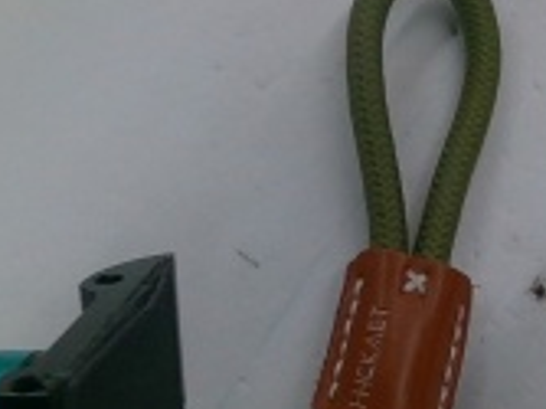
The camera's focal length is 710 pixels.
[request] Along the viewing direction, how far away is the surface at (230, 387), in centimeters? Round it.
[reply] 14 centimeters.
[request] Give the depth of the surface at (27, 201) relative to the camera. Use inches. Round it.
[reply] 6 inches.
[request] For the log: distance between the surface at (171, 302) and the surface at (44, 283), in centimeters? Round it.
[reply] 6 centimeters.
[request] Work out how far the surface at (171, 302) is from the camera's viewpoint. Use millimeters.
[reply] 100 millimeters.
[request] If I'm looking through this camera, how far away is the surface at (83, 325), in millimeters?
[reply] 84 millimeters.
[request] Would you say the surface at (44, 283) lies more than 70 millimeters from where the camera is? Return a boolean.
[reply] True
